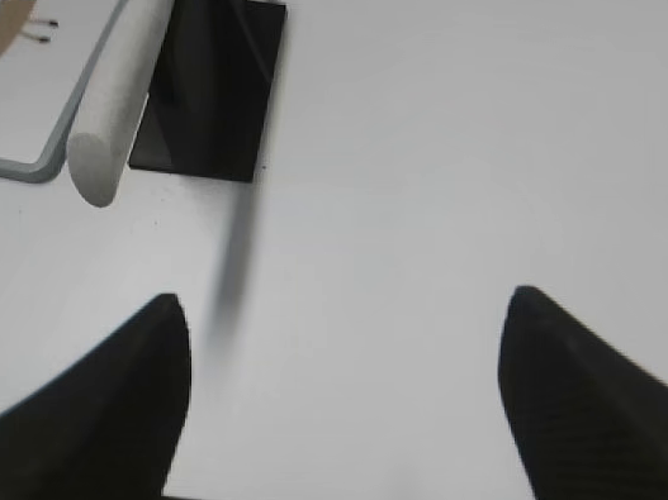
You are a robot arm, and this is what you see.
How distant is pixel (546, 499) from pixel (233, 224) in millimetres?
302

Camera distance of pixel (32, 357) in millimetres?
347

please estimate depth for pixel (546, 499)
I need it in millimetres.
104

How far into the scene is pixel (241, 142), counting from the camera in millimetres?
404

Does pixel (592, 122) or pixel (207, 8) sit farther from the camera?
pixel (592, 122)

What is the distance between the camera and pixel (462, 470) in millimetres?
334

Let me know the depth of pixel (233, 224). I need it in millimetres.
384

How far apart, point to point, are pixel (592, 122) and pixel (241, 142) in millimetres?
246

